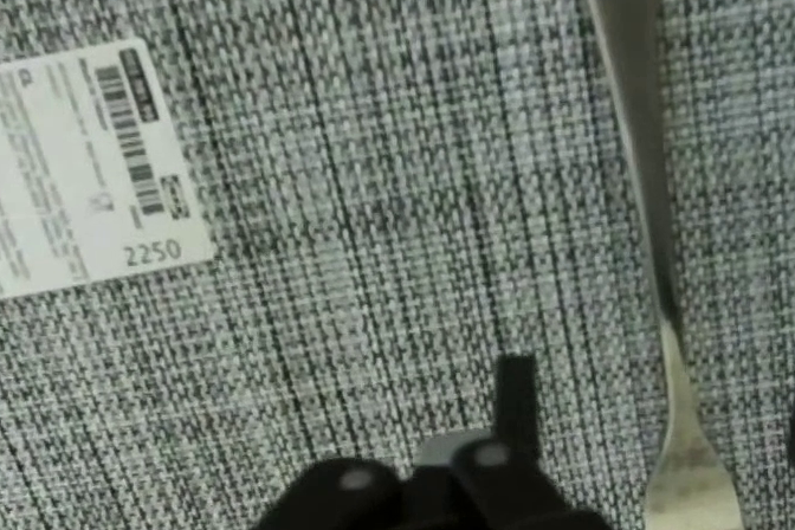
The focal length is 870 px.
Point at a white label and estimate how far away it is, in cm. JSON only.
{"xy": [31, 175], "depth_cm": 16.8}
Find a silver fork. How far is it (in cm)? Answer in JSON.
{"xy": [642, 127], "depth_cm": 16.7}
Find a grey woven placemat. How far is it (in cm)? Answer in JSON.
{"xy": [356, 245], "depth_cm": 17.5}
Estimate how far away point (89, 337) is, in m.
0.182
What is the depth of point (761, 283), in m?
0.181
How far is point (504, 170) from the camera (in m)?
0.171
